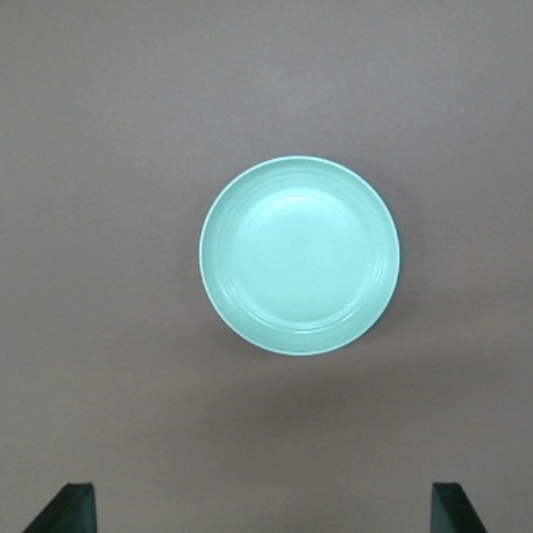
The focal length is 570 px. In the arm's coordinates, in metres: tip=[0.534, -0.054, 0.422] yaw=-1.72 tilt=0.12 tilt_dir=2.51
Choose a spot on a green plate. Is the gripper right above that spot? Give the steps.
Green plate: at (300, 256)
Going straight down, the gripper lands at: (314, 261)
Error right in the picture ≈ -0.015 m
Error up in the picture ≈ 0.006 m
Picture right, in the arm's axes = (cos(yaw), sin(yaw)) = (cos(-1.72), sin(-1.72)) = (-0.149, -0.989)
Picture up, in the arm's axes = (-sin(yaw), cos(yaw)) = (0.989, -0.149)
Move = error right × picture right + error up × picture up = -0.015 × (-0.149, -0.989) + 0.006 × (0.989, -0.149) = (0.008, 0.014) m
Goal = tip + move = (0.534, -0.054) + (0.008, 0.014) = (0.542, -0.040) m
Distance to move = √(0.008² + 0.014²) = 0.016 m
Lined up (within 0.02 m)? 0.016 < 0.02, so yes
